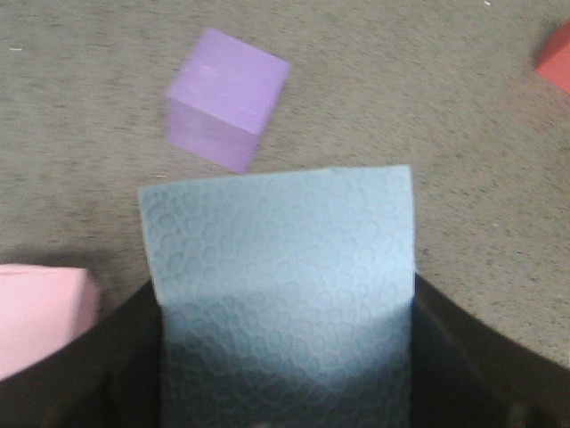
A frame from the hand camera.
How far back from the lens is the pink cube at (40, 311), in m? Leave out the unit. 0.200
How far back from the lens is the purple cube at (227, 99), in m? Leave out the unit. 0.265
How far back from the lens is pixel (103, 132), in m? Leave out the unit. 0.303
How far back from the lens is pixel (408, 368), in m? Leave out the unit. 0.095
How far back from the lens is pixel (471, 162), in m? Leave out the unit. 0.366
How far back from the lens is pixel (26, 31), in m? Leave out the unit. 0.319
